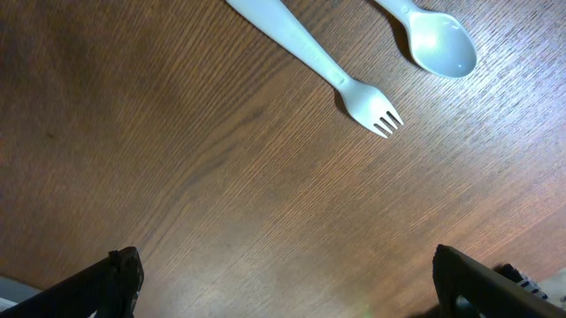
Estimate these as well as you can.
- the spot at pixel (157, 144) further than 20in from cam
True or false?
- false
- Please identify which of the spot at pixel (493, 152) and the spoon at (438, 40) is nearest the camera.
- The spoon at (438, 40) sits closer.
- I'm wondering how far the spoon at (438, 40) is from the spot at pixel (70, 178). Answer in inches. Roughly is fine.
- 11in
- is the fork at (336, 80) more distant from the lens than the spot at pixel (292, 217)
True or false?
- false
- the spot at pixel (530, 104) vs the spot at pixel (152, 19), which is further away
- The spot at pixel (530, 104) is further away.
